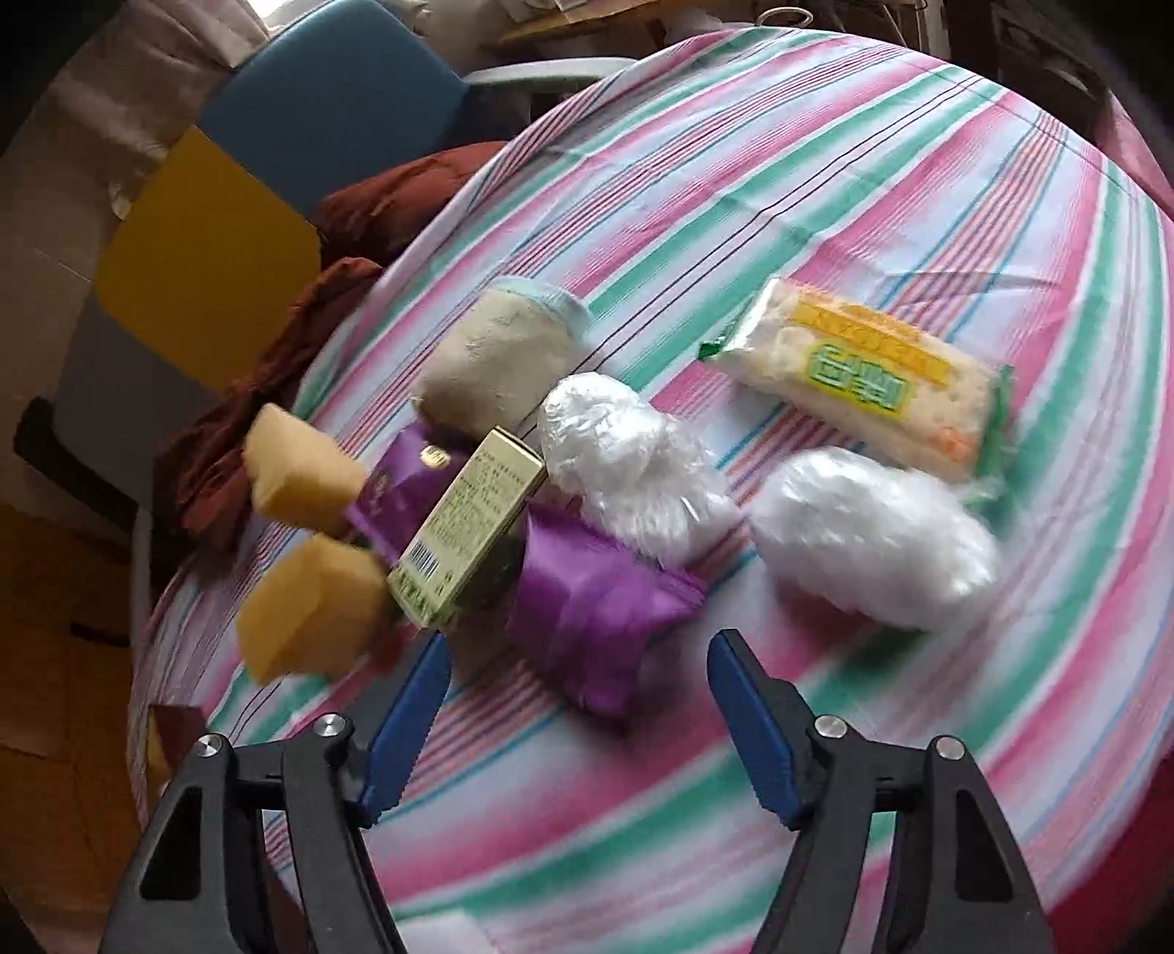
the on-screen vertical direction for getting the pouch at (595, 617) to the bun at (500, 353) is up
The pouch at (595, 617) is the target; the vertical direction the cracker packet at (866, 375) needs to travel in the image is down.
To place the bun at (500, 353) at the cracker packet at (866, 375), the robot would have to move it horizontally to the right in the image.
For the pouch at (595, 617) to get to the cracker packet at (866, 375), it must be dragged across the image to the right.
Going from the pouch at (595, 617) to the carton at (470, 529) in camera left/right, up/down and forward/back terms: 4.1 cm to the left, 2.2 cm up and 3.5 cm forward.
